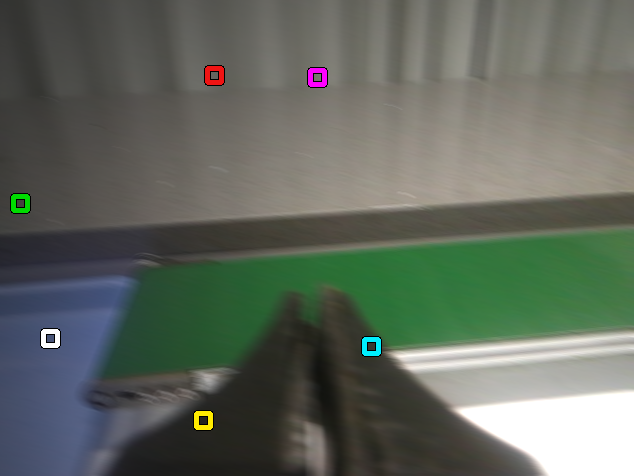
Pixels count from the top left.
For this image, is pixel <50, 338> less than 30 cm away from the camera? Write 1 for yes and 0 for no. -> 0
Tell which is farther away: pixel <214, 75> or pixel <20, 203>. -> I'd go with pixel <214, 75>.
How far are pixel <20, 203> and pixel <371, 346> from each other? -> I'd say 61.2 cm.
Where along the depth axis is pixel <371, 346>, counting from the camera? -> Roughly 9.0 cm from the viewpoint.
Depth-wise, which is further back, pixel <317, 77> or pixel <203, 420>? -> Pixel <317, 77> sits farther back.
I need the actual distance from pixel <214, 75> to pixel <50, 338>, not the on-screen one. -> It's about 74.3 cm.
